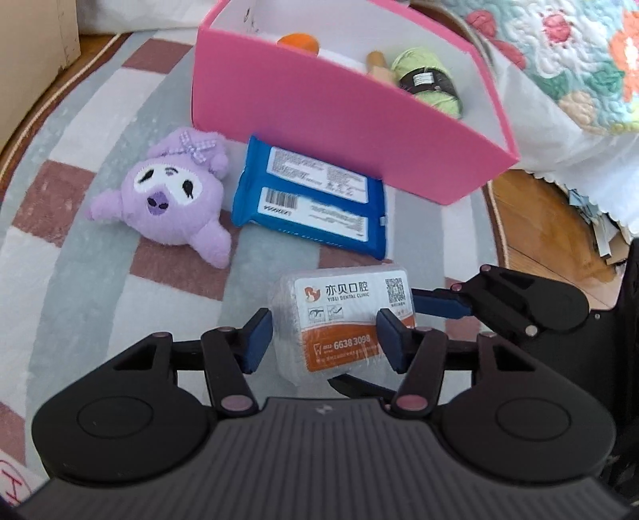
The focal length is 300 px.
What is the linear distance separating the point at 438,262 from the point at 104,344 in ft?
0.975

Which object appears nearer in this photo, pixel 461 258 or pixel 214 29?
pixel 214 29

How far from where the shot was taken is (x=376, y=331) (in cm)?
15.6

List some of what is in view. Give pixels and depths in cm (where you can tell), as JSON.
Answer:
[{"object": "clear plastic case", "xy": [340, 320]}, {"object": "pink box", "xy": [320, 120], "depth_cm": 21.7}, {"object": "blue wipes pack", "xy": [312, 192], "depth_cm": 23.5}, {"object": "purple plush toy", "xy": [168, 196], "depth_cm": 17.0}, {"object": "flowered quilt", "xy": [579, 60]}, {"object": "checked rug", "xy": [80, 168], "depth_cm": 18.3}]

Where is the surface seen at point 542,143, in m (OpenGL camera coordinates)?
(0.339, 0.162, -0.345)

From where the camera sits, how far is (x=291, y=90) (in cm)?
19.0

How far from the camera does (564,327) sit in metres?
0.119

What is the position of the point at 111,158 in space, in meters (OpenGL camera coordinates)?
(-0.176, 0.075, -0.197)

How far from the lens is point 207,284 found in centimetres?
19.6

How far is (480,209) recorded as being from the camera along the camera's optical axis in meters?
0.348

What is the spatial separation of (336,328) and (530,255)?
0.390 m

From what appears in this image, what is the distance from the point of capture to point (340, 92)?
18.9 cm

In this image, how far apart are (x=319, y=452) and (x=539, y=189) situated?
0.640 m

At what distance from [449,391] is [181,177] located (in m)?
0.279

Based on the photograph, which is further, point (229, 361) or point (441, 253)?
point (441, 253)

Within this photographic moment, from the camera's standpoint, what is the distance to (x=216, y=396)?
0.202 feet

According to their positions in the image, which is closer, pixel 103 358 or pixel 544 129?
pixel 103 358

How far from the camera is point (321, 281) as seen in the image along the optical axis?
0.153 metres
